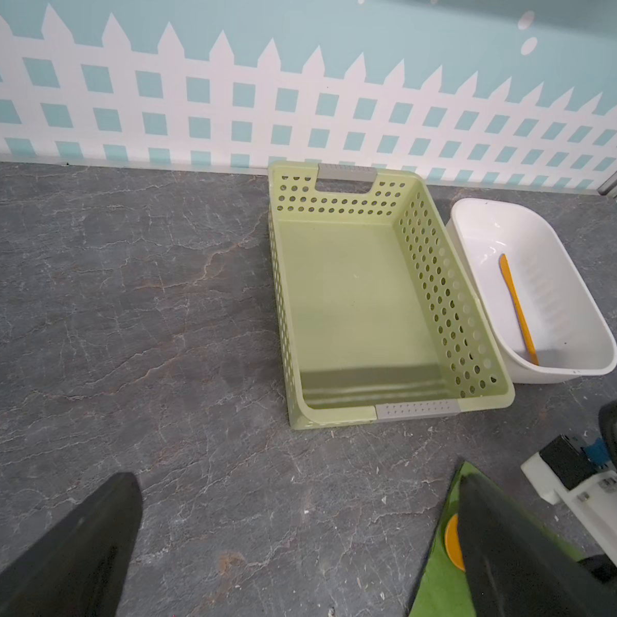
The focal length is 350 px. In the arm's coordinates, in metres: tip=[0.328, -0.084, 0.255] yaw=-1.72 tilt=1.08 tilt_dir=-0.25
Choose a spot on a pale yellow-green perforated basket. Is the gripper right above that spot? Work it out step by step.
Pale yellow-green perforated basket: at (432, 278)
Where the gripper would land: (238, 535)
Error right in the image ≈ 0.217 m
Error up in the image ≈ 0.255 m
Image right, in the arm's axes = (cos(yaw), sin(yaw)) = (cos(-1.72), sin(-1.72)) = (-0.149, -0.989)
Image up, in the arm's axes = (-sin(yaw), cos(yaw)) = (0.989, -0.149)
Move = error right * image right + error up * image up = 0.217 * (-0.149, -0.989) + 0.255 * (0.989, -0.149) = (0.220, -0.253) m
New position = tip + move = (0.328, -0.084) + (0.220, -0.253) = (0.548, -0.337) m
Distance to move = sqrt(0.220^2 + (-0.253)^2) = 0.335 m
Lined up (within 0.02 m)? 0.335 >= 0.02, so no
